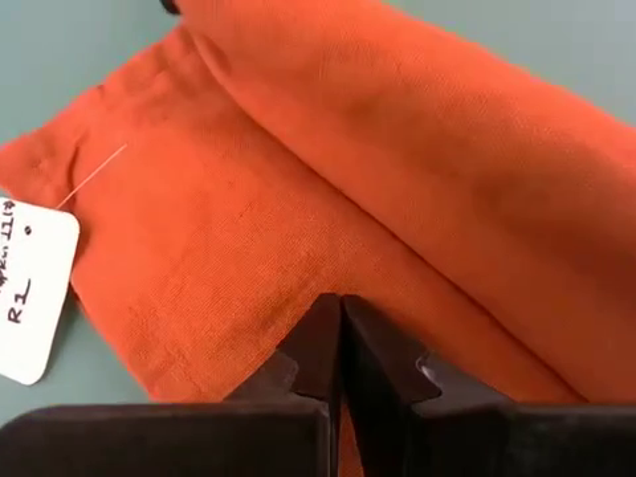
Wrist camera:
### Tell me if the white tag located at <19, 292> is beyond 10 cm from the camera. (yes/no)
Yes.

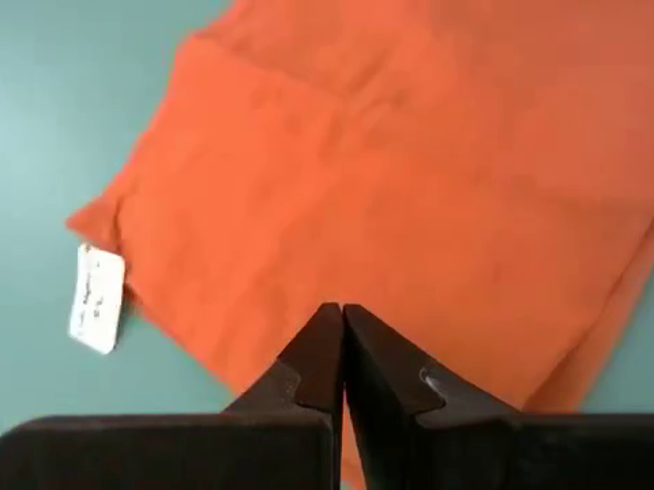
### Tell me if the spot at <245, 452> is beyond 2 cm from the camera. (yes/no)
Yes.

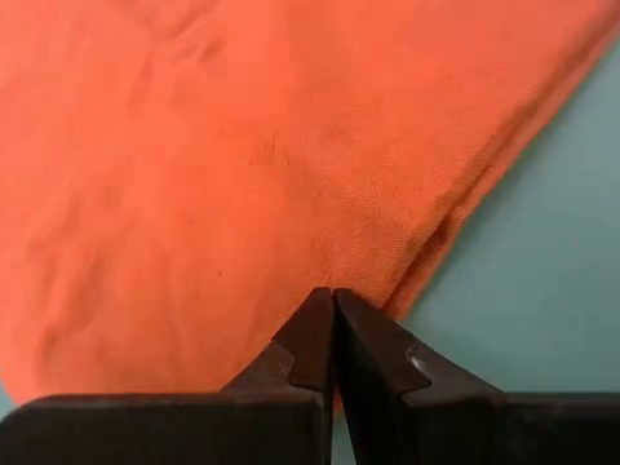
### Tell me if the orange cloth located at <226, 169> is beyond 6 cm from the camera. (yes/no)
Yes.

